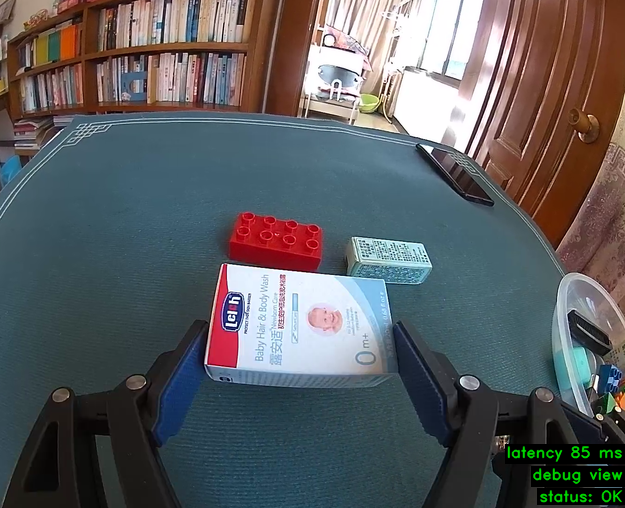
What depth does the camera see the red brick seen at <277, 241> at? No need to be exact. The red brick seen at <277, 241> sits about 19 cm away.
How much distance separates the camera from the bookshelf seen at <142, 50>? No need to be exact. About 75 cm from the camera.
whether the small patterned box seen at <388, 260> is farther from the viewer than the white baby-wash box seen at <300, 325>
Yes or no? Yes
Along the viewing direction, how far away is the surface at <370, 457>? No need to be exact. About 12 cm.
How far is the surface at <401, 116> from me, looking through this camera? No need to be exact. The depth is 363 cm.
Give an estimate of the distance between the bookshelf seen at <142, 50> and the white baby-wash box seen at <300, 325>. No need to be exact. It's about 122 cm.
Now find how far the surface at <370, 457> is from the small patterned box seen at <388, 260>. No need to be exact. Roughly 13 cm in a straight line.
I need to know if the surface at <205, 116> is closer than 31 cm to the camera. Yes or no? No
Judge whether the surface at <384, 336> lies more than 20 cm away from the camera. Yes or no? No
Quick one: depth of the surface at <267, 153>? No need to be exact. 33 cm, roughly.
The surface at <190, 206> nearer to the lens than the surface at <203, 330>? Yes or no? No
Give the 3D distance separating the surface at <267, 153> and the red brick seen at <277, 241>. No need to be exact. The distance is about 18 cm.
